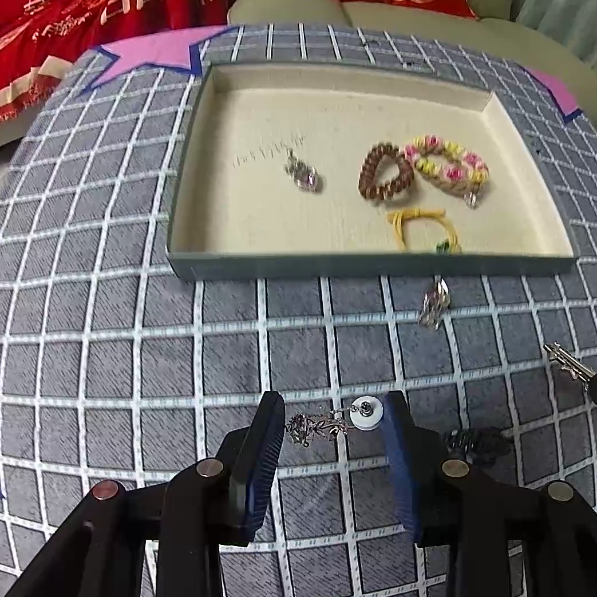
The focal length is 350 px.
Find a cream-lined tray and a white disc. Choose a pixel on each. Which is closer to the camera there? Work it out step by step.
Cream-lined tray: at (370, 266), depth: about 21.6 cm
White disc: at (367, 412), depth: about 13.3 cm
Compare the depths: 13.3 < 21.6
Answer: white disc
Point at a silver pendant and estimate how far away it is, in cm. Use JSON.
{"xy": [303, 174], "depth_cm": 24.3}
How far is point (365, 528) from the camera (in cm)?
17.5
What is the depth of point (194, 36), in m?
0.329
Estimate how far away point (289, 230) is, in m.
0.232
